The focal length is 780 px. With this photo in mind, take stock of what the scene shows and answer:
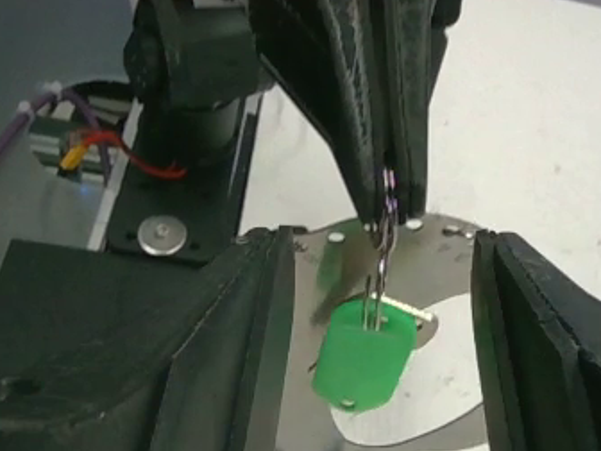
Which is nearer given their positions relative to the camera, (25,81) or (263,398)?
(263,398)

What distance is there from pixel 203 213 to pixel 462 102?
244 millimetres

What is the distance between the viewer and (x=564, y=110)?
648 millimetres

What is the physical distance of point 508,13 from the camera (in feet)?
2.331

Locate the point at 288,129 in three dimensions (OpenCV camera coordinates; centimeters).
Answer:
(-0.7, -7.3, 58.7)

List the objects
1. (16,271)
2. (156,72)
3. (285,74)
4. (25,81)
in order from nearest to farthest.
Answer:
(285,74) < (156,72) < (16,271) < (25,81)

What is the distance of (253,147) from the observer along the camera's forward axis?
574mm

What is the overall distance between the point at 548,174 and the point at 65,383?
57.3 cm

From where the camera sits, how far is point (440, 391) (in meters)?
0.492

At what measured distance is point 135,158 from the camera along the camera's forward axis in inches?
21.08

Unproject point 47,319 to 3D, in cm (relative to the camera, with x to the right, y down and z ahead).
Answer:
(-14.3, 5.3, 47.3)

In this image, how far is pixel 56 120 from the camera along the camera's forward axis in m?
0.549

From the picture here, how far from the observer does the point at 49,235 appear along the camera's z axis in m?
0.507

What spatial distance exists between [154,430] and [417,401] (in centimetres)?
43.4

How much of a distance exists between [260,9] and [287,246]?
8.4 cm

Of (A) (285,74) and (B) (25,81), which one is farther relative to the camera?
(B) (25,81)

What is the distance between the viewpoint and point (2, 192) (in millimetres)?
518
